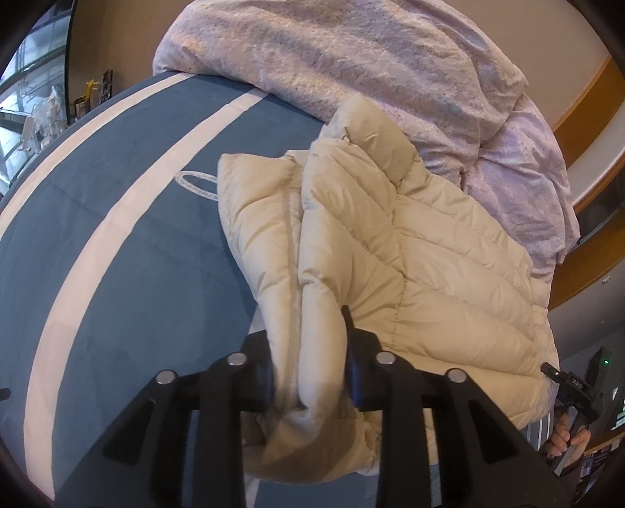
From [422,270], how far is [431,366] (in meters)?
0.074

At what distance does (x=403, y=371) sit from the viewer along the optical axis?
6.9 centimetres

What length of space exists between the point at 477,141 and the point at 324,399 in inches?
19.95

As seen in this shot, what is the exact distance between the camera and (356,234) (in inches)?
5.49

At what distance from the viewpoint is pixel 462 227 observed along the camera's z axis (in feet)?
0.683

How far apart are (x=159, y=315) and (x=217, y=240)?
6.6cm

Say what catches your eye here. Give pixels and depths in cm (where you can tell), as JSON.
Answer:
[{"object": "crumpled lilac duvet", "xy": [391, 78], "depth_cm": 28.0}, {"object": "wooden headboard", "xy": [586, 117]}, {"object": "cream quilted puffer jacket", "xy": [410, 266]}]

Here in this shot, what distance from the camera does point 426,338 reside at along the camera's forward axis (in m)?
0.141

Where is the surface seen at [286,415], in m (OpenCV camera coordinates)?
(-0.010, 0.060, 0.076)

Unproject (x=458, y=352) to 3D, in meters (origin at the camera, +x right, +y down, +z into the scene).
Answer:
(0.103, 0.069, 0.137)

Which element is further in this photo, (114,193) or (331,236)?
(114,193)

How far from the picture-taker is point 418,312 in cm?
15.0

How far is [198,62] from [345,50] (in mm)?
224

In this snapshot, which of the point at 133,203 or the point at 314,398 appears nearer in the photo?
the point at 314,398

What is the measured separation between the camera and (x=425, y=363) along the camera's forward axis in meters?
0.133

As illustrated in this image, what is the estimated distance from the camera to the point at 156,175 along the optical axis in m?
0.159

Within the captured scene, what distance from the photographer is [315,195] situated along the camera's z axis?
12.6cm

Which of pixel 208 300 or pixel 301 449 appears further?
pixel 208 300
